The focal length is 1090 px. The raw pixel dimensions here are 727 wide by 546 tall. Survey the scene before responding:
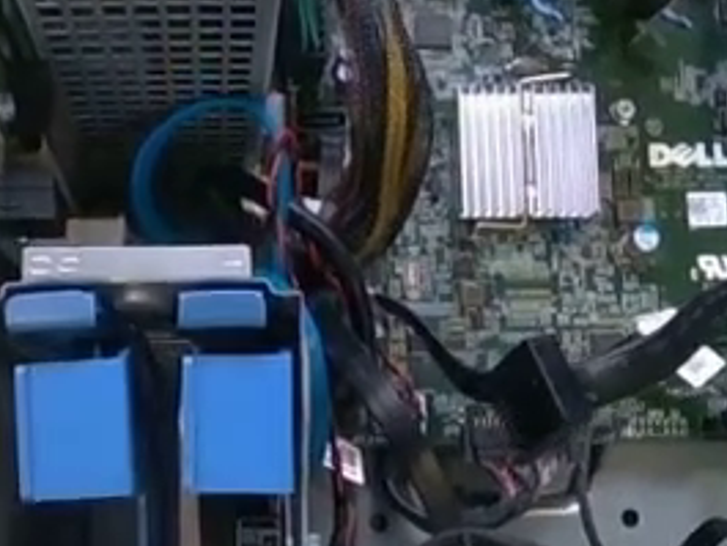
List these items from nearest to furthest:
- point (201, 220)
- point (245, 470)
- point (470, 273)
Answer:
point (245, 470) < point (201, 220) < point (470, 273)

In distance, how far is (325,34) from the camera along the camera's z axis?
34.1cm

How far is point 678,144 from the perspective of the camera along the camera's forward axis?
372mm

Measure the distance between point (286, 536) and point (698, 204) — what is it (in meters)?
0.216

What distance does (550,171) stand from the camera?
0.358 meters

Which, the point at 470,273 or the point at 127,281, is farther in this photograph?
the point at 470,273

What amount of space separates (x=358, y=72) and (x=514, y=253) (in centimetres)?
10.1

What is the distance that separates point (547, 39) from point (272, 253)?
0.154 meters

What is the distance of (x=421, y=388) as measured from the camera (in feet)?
1.131

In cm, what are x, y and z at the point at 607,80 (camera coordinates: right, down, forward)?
(7.7, -6.1, 37.3)

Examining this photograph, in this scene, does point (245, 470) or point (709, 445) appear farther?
point (709, 445)

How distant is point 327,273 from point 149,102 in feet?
0.200

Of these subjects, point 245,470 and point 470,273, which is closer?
point 245,470

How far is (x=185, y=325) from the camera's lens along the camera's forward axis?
0.201 m

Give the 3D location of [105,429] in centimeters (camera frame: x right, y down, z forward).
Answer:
(-4.8, 2.9, 19.8)

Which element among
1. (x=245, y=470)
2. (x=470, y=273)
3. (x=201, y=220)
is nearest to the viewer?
(x=245, y=470)

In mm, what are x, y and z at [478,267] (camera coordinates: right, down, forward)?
(36, -1, 355)

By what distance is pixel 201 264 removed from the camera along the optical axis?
0.207 meters

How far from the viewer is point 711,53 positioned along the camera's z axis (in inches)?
14.94

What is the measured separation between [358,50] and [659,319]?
0.140 metres

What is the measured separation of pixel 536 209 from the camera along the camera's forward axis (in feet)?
1.165

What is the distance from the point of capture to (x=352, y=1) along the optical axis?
11.25 inches

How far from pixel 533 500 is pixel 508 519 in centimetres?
1.0
